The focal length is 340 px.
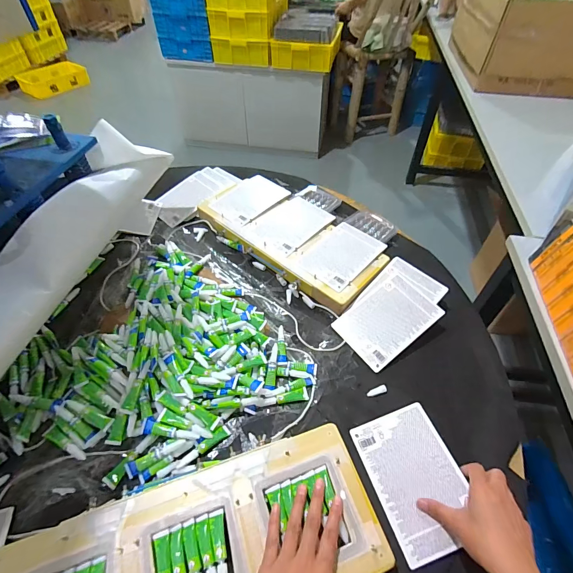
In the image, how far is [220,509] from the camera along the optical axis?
415 mm

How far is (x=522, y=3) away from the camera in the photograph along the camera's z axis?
4.000 feet

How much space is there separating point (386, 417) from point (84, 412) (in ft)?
1.476

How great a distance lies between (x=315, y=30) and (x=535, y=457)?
7.317ft

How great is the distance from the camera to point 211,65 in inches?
84.65

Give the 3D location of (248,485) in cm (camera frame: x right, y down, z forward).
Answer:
(-4.8, 25.0, 42.6)

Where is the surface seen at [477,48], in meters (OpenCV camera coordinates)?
(0.757, -0.942, 1.343)

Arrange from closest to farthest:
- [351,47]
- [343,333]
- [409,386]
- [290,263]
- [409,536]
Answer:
[409,536]
[409,386]
[343,333]
[290,263]
[351,47]

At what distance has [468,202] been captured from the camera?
216.3 cm

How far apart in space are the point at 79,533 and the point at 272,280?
1.554 ft

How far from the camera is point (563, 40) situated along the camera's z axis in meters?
1.244

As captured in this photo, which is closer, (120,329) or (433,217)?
(120,329)

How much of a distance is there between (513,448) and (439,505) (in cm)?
16.5

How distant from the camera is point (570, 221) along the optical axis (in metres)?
0.655

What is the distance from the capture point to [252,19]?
1.912 meters

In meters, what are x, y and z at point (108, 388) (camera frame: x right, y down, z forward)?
(-0.276, 0.158, 0.526)

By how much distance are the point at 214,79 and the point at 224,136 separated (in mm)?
383

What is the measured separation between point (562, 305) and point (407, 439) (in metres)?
0.398

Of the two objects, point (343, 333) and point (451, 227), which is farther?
point (451, 227)

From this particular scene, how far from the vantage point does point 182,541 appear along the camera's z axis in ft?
1.285

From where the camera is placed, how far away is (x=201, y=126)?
2.469 meters

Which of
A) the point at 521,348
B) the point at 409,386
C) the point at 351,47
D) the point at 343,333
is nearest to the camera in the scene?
the point at 409,386

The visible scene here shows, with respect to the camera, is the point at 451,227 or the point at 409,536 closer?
the point at 409,536
